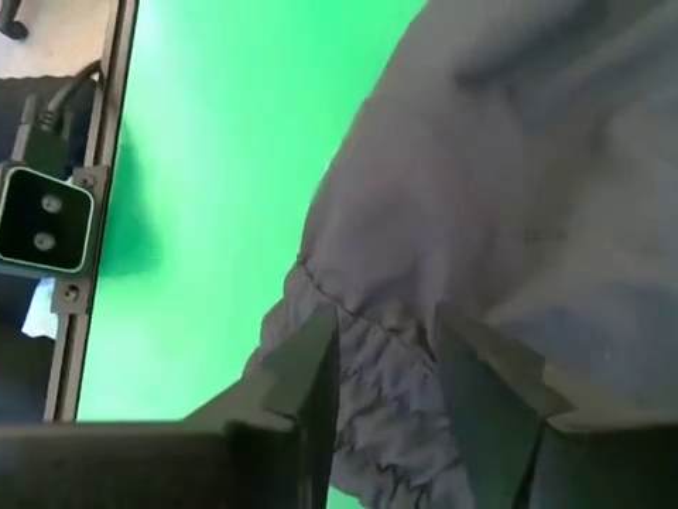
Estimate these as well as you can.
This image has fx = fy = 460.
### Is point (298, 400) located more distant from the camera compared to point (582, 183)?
No.

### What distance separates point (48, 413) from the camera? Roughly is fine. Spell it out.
Twenty-three centimetres.

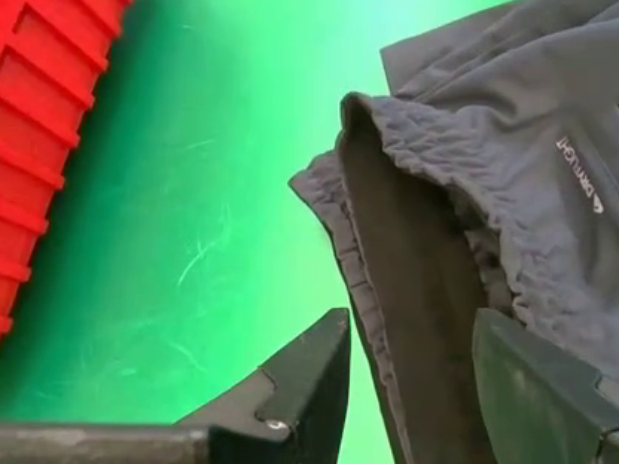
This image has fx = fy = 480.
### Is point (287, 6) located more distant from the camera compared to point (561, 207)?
Yes.

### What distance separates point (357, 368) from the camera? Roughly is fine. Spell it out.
Twenty-three centimetres.

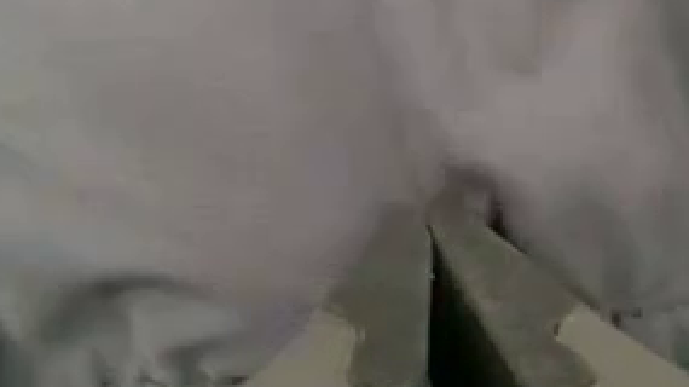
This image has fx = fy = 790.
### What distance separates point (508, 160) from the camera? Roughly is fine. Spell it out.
Eleven centimetres.

